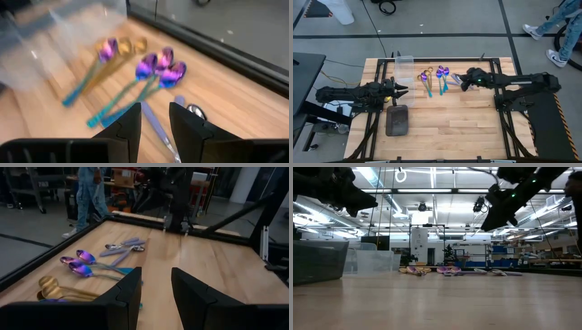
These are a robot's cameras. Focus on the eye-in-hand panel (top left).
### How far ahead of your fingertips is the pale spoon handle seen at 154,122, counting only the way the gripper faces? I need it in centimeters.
13

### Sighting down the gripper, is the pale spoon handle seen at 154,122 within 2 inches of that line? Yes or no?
No.

